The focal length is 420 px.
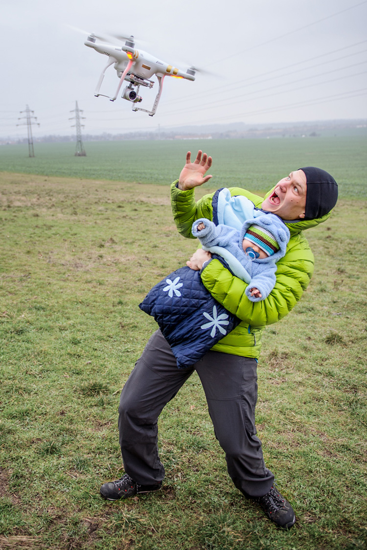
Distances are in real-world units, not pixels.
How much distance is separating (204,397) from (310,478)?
134 cm

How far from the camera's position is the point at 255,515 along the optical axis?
9.18 feet

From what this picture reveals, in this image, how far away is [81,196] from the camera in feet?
59.9

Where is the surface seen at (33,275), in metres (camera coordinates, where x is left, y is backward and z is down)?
(2.77, -7.66, 0.00)

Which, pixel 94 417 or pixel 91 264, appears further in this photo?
pixel 91 264

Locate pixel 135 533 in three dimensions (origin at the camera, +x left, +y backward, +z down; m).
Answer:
(0.31, -2.64, 1.64)

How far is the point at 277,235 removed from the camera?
2.25 metres

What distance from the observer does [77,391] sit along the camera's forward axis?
13.7 ft

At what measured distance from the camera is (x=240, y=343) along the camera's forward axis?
8.27 feet

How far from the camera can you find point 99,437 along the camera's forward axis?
11.6 feet

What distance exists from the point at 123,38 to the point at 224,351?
2181mm

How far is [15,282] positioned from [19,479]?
15.6 feet

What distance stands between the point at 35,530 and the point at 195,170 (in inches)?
99.6

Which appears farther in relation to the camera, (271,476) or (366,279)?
(366,279)

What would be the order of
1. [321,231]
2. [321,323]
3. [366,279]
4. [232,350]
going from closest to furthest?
[232,350] → [321,323] → [366,279] → [321,231]

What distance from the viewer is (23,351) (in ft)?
16.0

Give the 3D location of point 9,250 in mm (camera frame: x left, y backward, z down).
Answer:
(3825, -9133, -531)

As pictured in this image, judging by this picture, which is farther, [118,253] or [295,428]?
[118,253]

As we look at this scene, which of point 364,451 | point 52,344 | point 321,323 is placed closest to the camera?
point 364,451

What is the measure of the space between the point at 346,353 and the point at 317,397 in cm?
116

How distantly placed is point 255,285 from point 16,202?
15166 millimetres

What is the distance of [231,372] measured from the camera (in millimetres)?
2506

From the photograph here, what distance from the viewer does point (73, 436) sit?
3.53m
